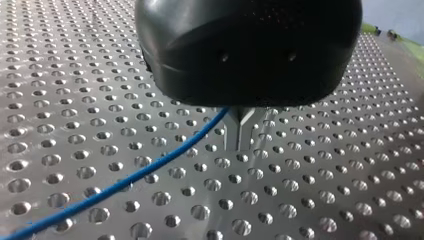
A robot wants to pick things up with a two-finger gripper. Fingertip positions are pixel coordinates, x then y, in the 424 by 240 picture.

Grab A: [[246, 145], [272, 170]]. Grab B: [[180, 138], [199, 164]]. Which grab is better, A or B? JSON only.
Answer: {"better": "B", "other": "misses"}

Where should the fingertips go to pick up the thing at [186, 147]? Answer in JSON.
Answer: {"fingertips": [[151, 130], [204, 184]]}

